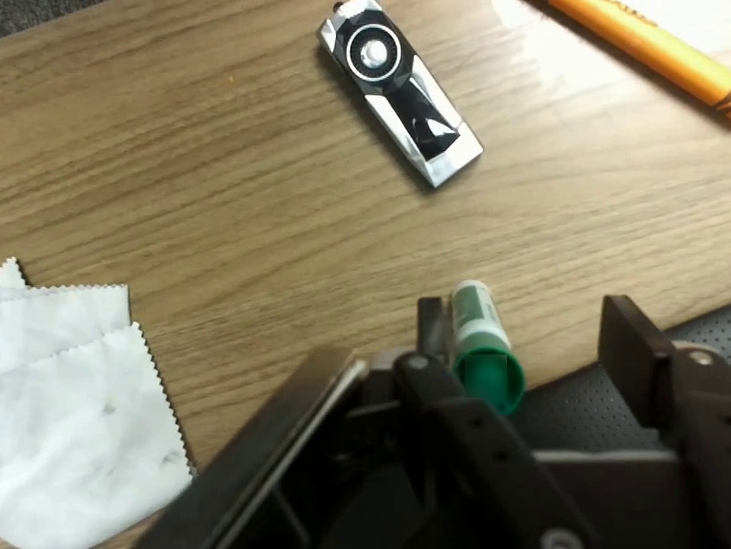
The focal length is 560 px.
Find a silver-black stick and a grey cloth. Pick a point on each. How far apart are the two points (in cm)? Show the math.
Silver-black stick: at (400, 91), depth ≈ 22.7 cm
Grey cloth: at (58, 412), depth ≈ 26.6 cm
Difference in the image plane ≈ 21.6 cm
Depth difference = 26.6 − 22.7 = 3.9 cm
Straight-line distance = √(difference in the image plane² + depth difference²) = √(21.6² + 3.9²) = 21.9 cm
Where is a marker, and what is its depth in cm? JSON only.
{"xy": [478, 316], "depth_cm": 18.8}
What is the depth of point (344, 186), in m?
0.251
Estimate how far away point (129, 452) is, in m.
0.267
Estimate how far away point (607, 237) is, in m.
0.247
